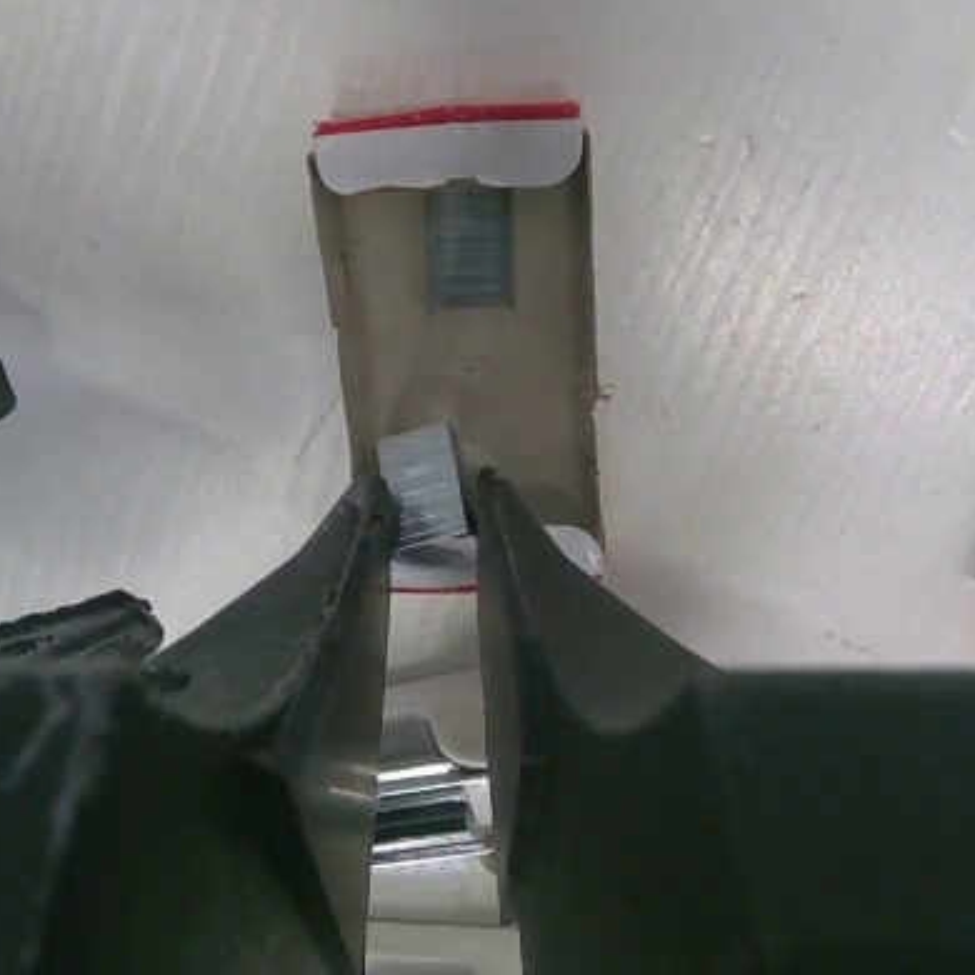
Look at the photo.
[request] The stapler within 1.1 inches of the fingers' ends? (Y/N)
[reply] N
[request] Please report the distance between the lens and the short silvery strip. Tell me briefly.
[reply] Close to 5.9 inches.
